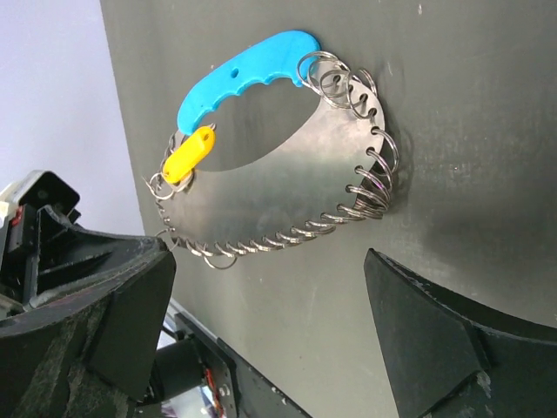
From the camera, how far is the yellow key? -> 8.7 inches
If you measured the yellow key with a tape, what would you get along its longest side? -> 1.9 inches
